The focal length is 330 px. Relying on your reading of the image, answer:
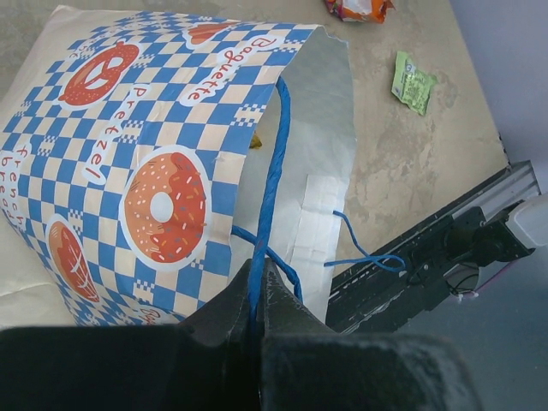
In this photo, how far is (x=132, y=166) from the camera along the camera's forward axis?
0.541 feet

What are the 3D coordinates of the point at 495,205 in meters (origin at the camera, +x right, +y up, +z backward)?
(0.441, 0.007, -0.670)

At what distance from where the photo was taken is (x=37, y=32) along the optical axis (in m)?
0.386

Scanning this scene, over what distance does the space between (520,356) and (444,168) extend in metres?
0.412

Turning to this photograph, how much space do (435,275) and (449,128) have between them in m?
0.283

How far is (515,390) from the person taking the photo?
0.648 meters

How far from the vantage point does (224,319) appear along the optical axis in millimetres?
80

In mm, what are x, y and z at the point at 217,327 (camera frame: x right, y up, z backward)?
(-14, -27, -75)

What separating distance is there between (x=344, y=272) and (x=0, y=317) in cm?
43.9

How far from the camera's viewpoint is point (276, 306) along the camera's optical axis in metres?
0.089

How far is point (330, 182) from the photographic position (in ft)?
1.307

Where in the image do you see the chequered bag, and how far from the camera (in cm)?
[163, 163], 15.4 cm

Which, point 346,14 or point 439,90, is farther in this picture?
point 439,90

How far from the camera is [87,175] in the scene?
18.2 cm

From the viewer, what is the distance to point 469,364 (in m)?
0.606

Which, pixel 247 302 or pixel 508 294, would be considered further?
pixel 508 294

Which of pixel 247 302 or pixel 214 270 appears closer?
pixel 247 302

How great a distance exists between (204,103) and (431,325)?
0.581m
